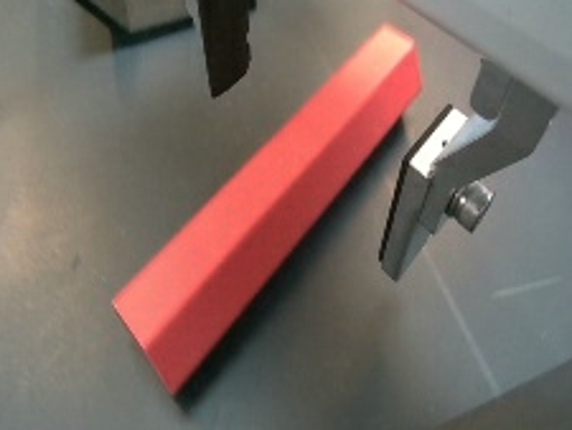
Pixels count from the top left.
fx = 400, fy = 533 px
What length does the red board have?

14.8 centimetres

